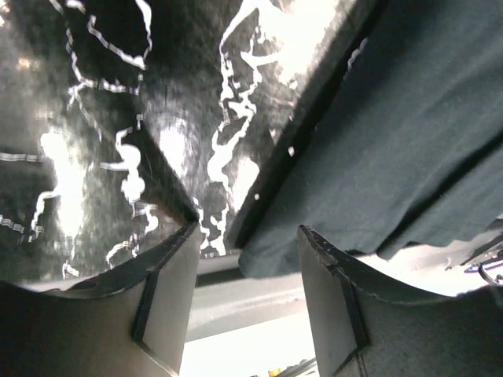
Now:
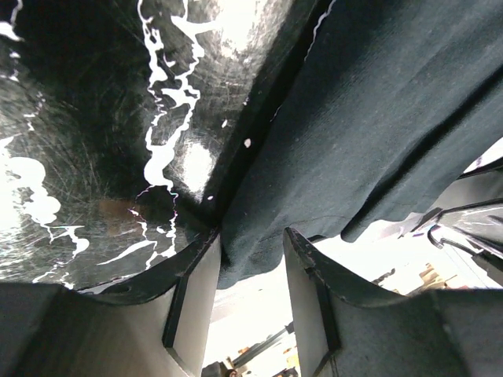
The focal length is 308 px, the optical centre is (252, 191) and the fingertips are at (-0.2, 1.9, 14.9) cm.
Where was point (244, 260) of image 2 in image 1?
[277, 257]
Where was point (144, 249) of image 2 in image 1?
[198, 235]
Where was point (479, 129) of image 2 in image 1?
out of view
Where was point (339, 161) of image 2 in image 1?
[374, 174]
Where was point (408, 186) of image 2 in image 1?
[449, 210]
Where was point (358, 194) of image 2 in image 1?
[394, 210]
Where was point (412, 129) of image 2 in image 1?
[446, 150]
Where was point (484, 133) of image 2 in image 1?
out of view
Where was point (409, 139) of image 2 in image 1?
[443, 159]
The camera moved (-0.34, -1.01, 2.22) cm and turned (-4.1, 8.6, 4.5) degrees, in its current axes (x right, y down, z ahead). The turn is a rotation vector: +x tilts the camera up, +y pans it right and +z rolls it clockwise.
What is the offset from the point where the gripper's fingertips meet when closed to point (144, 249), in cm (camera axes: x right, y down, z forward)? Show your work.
Same point in image 1: (198, 235)
Lens distortion: small
With the camera's turn undone = (198, 235) rotated by (4.1, -8.6, -4.5) degrees = (152, 220)
Parallax in y = 220 − 249 = -29 px
Pixels from centre = 220 − 191 = 29 px
Depth = (focal length × move down − pixels from centre × move ahead) / parallax = (308 × (-1.01) − 29 × 2.22) / (-29) = (-311.08 − 64.38) / (-29) = -375.46 / (-29) = 12.9 cm
Right of the camera = (x − centre x) × depth / focal length = (144 − 252) × 12.9 / 308 = -4.5 cm
Down from the camera = (y − centre y) × depth / focal length = (249 − 191) × 12.9 / 308 = 2.4 cm
From the fingertips = (right, down, depth) − fingertips = (-4.5, 2.4, 12.9) − (-0.2, 1.9, 14.9) = (-4.3, 0.5, -2.0) cm
Would closing now pinch that exact spot? maybe
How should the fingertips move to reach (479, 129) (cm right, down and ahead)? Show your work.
Same point in image 1: out of view, so can't triangulate
Depth ≈ 19.1 cm
Right of the camera ≈ 14.3 cm
Down from the camera ≈ -3.9 cm
From the fingertips = (right, down, depth) − fingertips = (14.3, -3.9, 19.1) − (-0.2, 1.9, 14.9) = (14.5, -5.8, 4.2) cm
Would closing now pinch that exact spot? no
